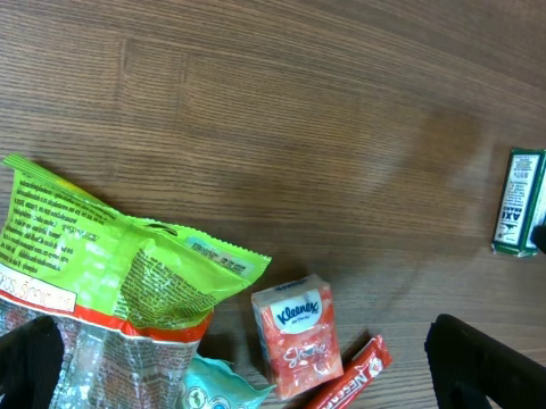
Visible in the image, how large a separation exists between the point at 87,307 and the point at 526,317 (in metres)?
0.436

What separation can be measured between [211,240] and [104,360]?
0.081 m

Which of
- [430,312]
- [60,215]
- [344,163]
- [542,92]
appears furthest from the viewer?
[542,92]

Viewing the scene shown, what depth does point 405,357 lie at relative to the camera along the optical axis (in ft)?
1.107

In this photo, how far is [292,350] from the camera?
0.812 ft

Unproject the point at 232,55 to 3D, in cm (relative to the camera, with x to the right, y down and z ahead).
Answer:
(-2.6, -9.7, 23.8)

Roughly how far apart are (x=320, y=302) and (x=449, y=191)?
6.67 inches

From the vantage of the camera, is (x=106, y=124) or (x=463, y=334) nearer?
(x=463, y=334)

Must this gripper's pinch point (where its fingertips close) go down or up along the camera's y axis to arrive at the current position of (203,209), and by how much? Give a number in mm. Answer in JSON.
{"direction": "up", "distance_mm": 31}

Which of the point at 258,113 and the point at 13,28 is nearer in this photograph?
the point at 13,28

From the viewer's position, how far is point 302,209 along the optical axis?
273 millimetres

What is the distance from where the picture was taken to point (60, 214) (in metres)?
0.179

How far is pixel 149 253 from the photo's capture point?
0.188 m

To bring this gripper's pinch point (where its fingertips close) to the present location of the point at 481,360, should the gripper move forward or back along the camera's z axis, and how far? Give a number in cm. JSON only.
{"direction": "back", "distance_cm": 1.8}

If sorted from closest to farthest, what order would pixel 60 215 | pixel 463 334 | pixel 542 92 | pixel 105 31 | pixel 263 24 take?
pixel 463 334
pixel 60 215
pixel 105 31
pixel 263 24
pixel 542 92

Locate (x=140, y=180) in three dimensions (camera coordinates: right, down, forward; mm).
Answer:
(-81, -15, 221)

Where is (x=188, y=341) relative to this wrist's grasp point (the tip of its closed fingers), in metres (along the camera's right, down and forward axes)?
(-0.040, 0.042, 0.107)

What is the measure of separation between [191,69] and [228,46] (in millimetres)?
30

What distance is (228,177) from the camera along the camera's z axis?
0.245 metres

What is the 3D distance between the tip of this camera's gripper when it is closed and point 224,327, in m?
0.172

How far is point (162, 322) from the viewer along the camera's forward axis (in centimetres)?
19.5

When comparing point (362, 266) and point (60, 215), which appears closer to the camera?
point (60, 215)

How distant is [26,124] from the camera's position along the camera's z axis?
191mm

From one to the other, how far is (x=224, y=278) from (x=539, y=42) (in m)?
0.378

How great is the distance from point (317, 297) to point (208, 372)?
8.6 centimetres

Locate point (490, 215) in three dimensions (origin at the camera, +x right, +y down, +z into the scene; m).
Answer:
(0.207, 0.010, 0.365)

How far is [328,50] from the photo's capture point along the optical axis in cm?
26.8
